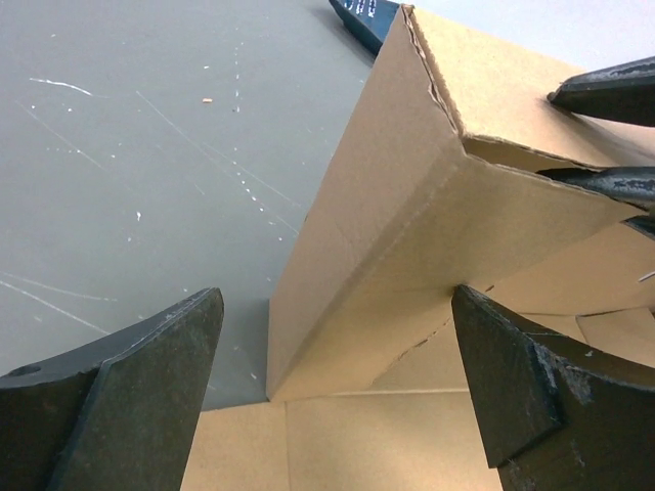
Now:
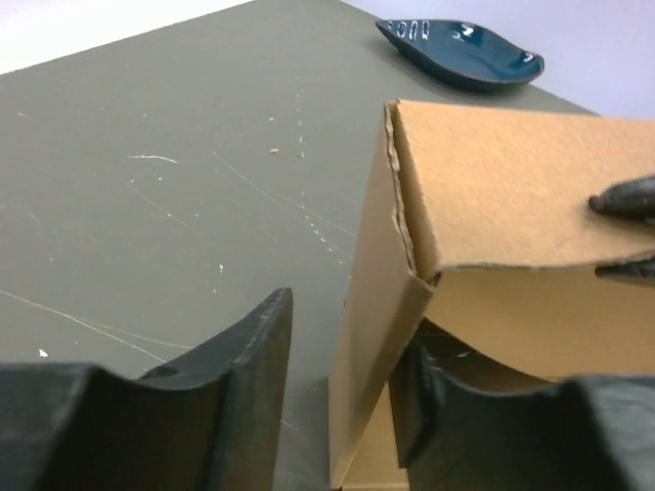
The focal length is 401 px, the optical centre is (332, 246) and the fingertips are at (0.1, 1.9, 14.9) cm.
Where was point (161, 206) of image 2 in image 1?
[69, 140]
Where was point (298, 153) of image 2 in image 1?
[233, 107]
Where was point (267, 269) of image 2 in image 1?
[191, 222]
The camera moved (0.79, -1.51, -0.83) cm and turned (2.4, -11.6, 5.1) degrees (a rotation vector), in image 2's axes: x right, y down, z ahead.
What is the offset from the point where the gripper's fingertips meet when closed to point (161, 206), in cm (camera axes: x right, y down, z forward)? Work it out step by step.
In image 1: (69, 140)
Lens distortion: small
Corrected for the turn = (69, 140) rotated by (-2.4, 11.6, -5.1) degrees = (168, 185)
Parallax in y = 185 - 206 = -21 px
Pixels from centre = 185 - 246 = -61 px
Depth = (focal length * move down - pixels from centre * move ahead) / parallax = (401 * (-1.51) - (-61) * (-0.83)) / (-21) = (-605.51 - 50.63) / (-21) = -656.14 / (-21) = 31.2 cm
Right of the camera ≈ -13.5 cm
Down from the camera ≈ -3.2 cm
From the fingertips = (right, down, depth) - fingertips = (-13.5, -3.2, 31.2) - (0.1, 1.9, 14.9) = (-13.6, -5.1, 16.3) cm
Would the fingertips close on that exact spot? no
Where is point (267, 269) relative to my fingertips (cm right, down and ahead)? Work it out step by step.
In image 1: (191, 222)
Lens distortion: small
Corrected for the turn = (191, 222) rotated by (-2.4, 11.6, -5.1) degrees = (277, 248)
Parallax in y = 248 - 269 = -21 px
Pixels from centre = 248 - 246 = 2 px
Depth = (focal length * move down - pixels from centre * move ahead) / parallax = (401 * (-1.51) - 2 * (-0.83)) / (-21) = (-605.51 - (-1.66)) / (-21) = -603.85 / (-21) = 28.8 cm
Right of the camera = (x - centre x) * depth / focal length = (267 - 332) * 28.8 / 401 = -4.7 cm
Down from the camera = (y - centre y) * depth / focal length = (269 - 246) * 28.8 / 401 = 1.7 cm
From the fingertips = (right, down, depth) - fingertips = (-4.7, 1.7, 28.8) - (0.1, 1.9, 14.9) = (-4.8, -0.2, 13.9) cm
Would the fingertips close on that exact spot? no
